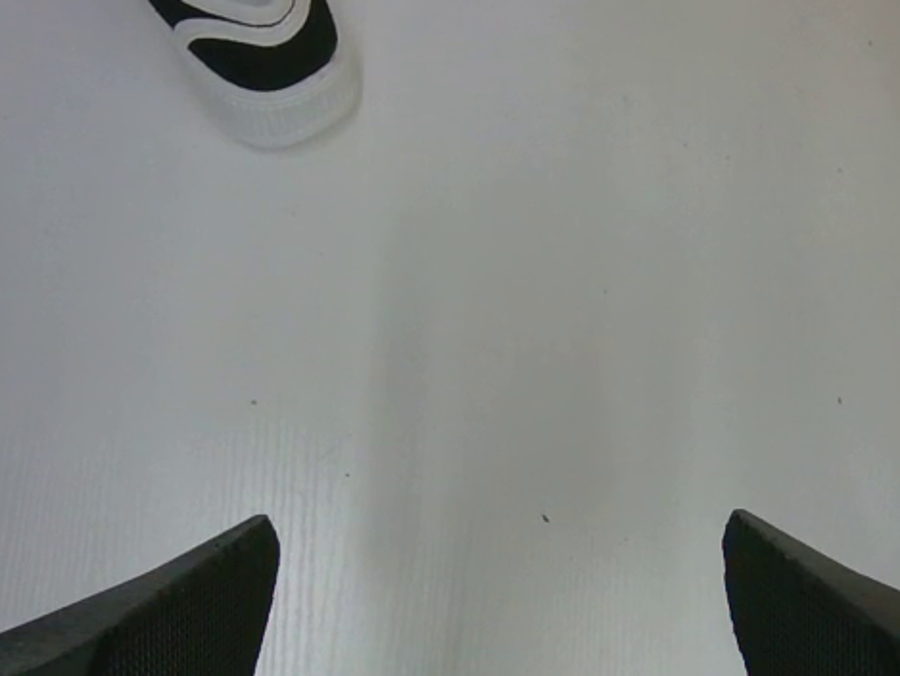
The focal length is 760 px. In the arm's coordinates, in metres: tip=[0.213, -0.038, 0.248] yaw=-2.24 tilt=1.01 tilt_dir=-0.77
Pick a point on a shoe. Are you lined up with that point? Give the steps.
Shoe: at (271, 66)
Going straight down, the gripper lands at: (422, 525)
Error right in the image ≈ -0.074 m
Error up in the image ≈ 0.205 m
Image right, in the arm's axes = (cos(yaw), sin(yaw)) = (cos(-2.24), sin(-2.24)) = (-0.620, -0.784)
Image up, in the arm's axes = (-sin(yaw), cos(yaw)) = (0.784, -0.620)
Move = error right * image right + error up * image up = -0.074 * (-0.620, -0.784) + 0.205 * (0.784, -0.620) = (0.207, -0.069) m
Goal = tip + move = (0.213, -0.038) + (0.207, -0.069) = (0.420, -0.107) m
Length of the move = sqrt(0.207^2 + (-0.069)^2) = 0.218 m
Lined up (within 0.02 m)? 0.218 >= 0.02, so no
